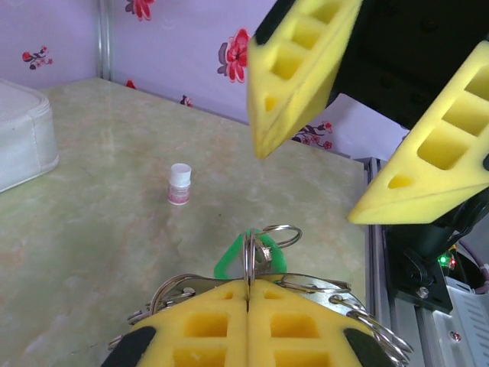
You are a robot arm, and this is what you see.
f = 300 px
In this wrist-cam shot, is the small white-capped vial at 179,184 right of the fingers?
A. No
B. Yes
A
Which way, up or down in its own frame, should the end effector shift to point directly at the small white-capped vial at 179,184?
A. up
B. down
B
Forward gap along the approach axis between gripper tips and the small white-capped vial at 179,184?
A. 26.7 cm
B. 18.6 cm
A
